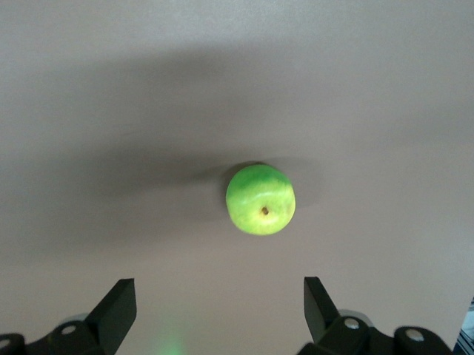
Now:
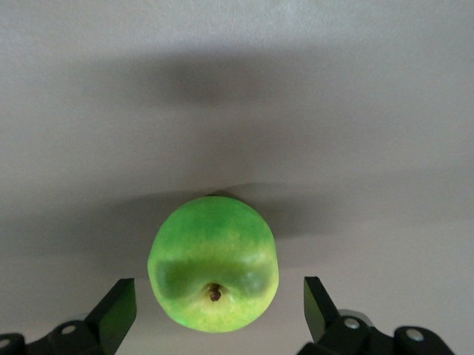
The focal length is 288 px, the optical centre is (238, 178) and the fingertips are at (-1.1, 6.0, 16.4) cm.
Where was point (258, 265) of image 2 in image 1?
[286, 196]
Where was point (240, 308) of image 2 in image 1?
[278, 218]
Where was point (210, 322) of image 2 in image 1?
[263, 227]
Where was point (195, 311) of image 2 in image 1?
[255, 221]
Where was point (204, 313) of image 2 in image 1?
[260, 222]
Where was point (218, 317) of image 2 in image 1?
[267, 224]
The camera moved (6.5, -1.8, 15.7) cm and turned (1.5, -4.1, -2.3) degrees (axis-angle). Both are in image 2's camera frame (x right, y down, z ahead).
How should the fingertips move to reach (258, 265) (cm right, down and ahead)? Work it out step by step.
Match in image 1: (286, 196)
Lens distortion: small
Corrected for the turn = (286, 196) rotated by (-1.5, 4.1, 2.3) degrees = (307, 206)
Shift in y = 206 - 265 = -59 px
Pixels from centre = 206 - 178 = 28 px
Depth = (focal length × move down - pixels from centre × move ahead) / shift = (288 × (-1.8) - 28 × 15.7) / (-59) = (-518.4 - 439.6) / (-59) = -958 / (-59) = 16.2 cm
Right of the camera = (x - centre x) × depth / focal length = (258 - 238) × 16.2 / 288 = 1.1 cm
Down from the camera = (y - centre y) × depth / focal length = (265 - 178) × 16.2 / 288 = 4.9 cm
Offset = (right, down, depth) - fingertips = (1.1, 4.9, 16.2) - (-1.1, 6.0, 16.4) = (2.2, -1.1, -0.2) cm
Would closing now pinch that exact spot? maybe
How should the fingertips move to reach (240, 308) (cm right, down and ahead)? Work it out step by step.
Match in image 1: (278, 218)
Lens distortion: small
Corrected for the turn = (278, 218) rotated by (-1.5, 4.1, 2.3) degrees = (298, 228)
Shift in y = 228 - 308 = -80 px
Pixels from centre = 228 - 178 = 50 px
Depth = (focal length × move down - pixels from centre × move ahead) / shift = (288 × (-1.8) - 50 × 15.7) / (-80) = (-518.4 - 785) / (-80) = -1303.4 / (-80) = 16.3 cm
Right of the camera = (x - centre x) × depth / focal length = (240 - 238) × 16.3 / 288 = 0.1 cm
Down from the camera = (y - centre y) × depth / focal length = (308 - 178) × 16.3 / 288 = 7.4 cm
Offset = (right, down, depth) - fingertips = (0.1, 7.4, 16.3) - (-1.1, 6.0, 16.4) = (1.2, 1.4, -0.1) cm
Would closing now pinch that exact spot? maybe
